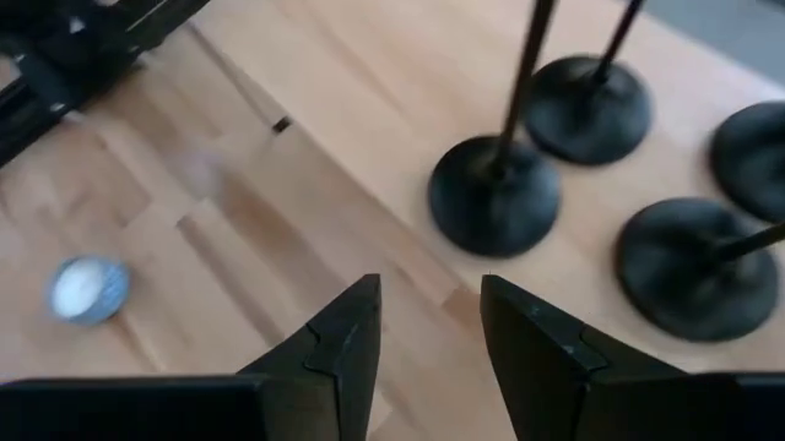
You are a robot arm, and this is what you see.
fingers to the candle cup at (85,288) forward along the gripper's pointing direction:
21.6 cm
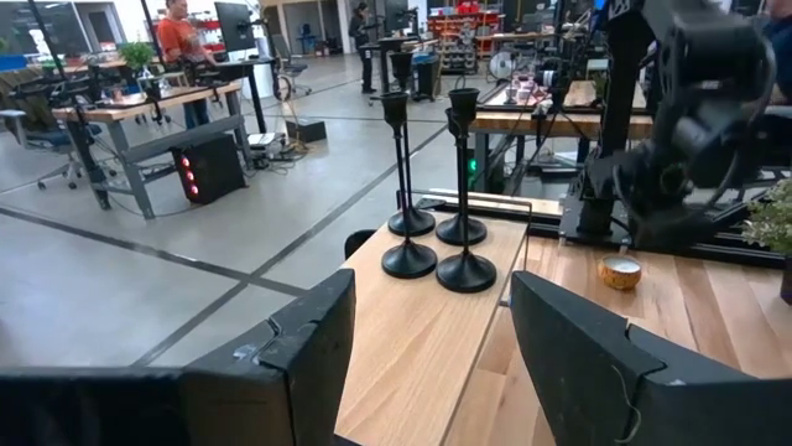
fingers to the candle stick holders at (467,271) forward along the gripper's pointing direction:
31.2 cm
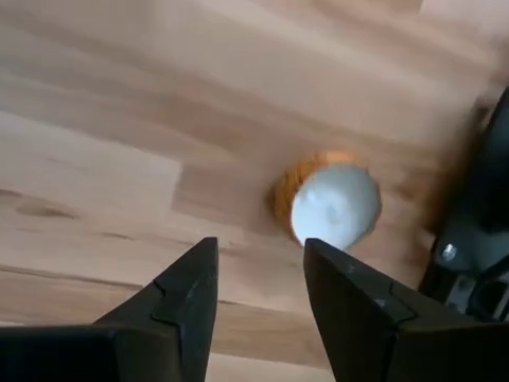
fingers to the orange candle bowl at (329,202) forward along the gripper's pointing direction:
9.7 cm
